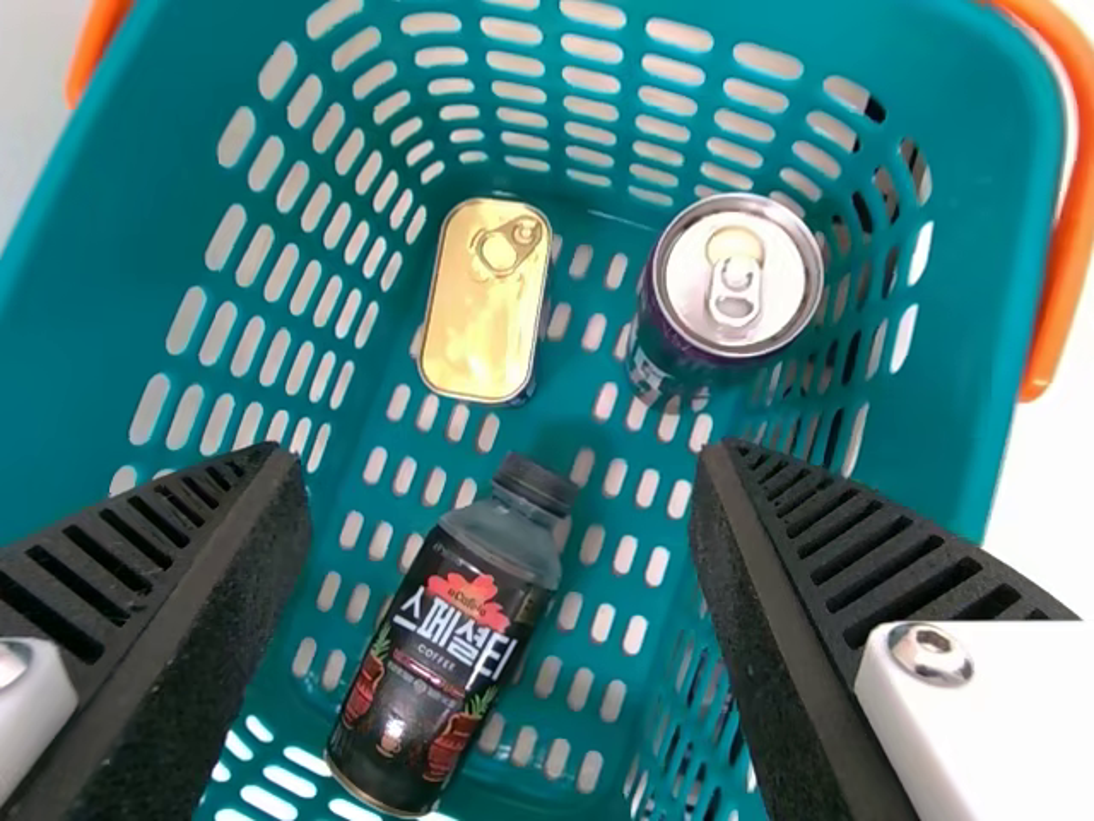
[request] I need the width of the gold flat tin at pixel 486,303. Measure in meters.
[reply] 0.056 meters
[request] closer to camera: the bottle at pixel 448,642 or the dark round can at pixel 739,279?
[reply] the dark round can
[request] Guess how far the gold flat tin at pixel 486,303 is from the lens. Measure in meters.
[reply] 0.326 meters
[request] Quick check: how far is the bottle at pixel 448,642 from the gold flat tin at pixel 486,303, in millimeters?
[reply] 157 millimeters
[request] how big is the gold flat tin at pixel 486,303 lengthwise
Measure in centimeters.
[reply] 10.2 centimeters
